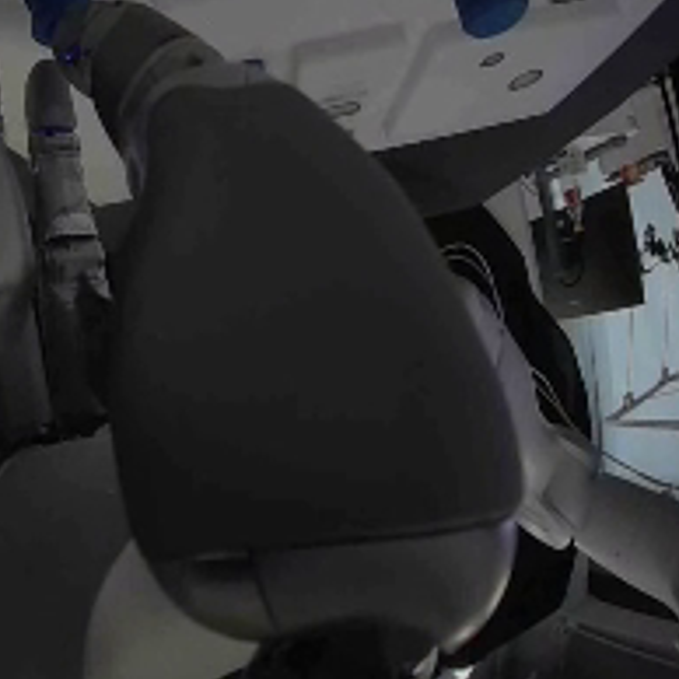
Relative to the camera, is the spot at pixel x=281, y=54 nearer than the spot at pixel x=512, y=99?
Yep
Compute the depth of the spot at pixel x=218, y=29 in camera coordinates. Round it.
~16 cm
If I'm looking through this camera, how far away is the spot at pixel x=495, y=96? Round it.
~29 cm
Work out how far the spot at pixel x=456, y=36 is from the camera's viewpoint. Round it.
~20 cm
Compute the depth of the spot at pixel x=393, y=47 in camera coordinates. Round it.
~19 cm
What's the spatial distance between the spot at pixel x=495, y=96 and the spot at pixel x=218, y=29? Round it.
~20 cm
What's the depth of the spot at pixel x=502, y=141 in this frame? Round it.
~44 cm
